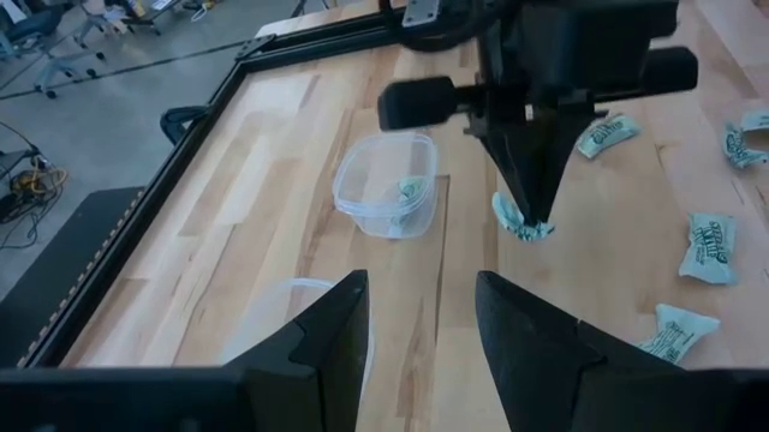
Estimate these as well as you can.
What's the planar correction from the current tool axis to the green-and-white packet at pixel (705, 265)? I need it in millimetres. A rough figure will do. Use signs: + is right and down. [194, 57]
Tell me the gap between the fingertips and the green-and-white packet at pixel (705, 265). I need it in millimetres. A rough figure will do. 239
